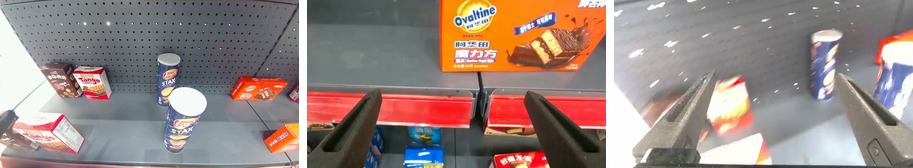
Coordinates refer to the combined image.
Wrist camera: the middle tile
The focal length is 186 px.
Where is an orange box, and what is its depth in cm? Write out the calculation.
Location: (528, 34)
Edge pixels: (440, 35), (604, 35)
Apparent size = 604 − 440 = 164 px
Actual size ≈ 17.4 cm
Depth = focal length × actual size / apparent size = 186 × 17.4 / 164 = 19.7 cm
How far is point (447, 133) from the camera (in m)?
0.64
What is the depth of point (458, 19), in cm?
18.1
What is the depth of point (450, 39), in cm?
19.9
